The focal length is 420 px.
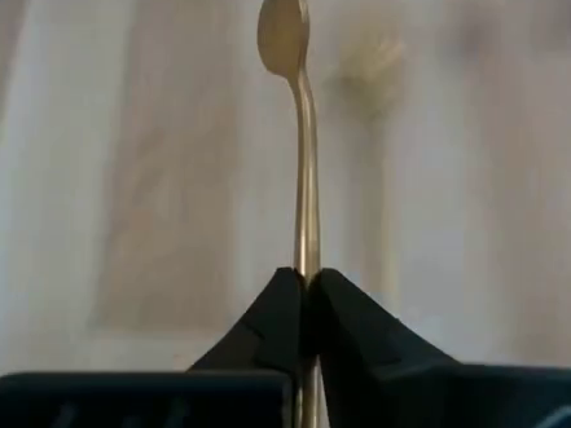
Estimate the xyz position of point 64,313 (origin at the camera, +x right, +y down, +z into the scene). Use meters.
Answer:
(-0.072, 0.033, 0.133)

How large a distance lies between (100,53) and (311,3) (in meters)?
0.09

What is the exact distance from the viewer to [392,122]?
162 mm

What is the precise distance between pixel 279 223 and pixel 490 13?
131mm

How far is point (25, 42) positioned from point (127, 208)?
9.0 centimetres

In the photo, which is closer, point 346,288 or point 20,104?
point 346,288

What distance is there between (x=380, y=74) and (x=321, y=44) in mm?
27

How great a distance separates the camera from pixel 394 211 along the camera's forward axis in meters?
0.15

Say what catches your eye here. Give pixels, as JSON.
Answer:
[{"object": "gold utensil", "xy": [304, 176]}]

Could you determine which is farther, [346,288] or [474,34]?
[474,34]

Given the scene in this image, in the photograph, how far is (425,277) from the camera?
143 mm

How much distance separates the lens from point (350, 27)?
0.578 feet

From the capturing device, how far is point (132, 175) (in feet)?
0.49

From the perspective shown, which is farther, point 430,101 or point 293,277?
point 430,101

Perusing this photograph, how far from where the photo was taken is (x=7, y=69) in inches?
6.41

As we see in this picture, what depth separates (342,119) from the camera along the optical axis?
0.530 ft

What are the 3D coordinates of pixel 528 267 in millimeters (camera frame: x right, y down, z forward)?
(82, 18, 146)

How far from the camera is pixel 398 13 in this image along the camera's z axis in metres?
0.18
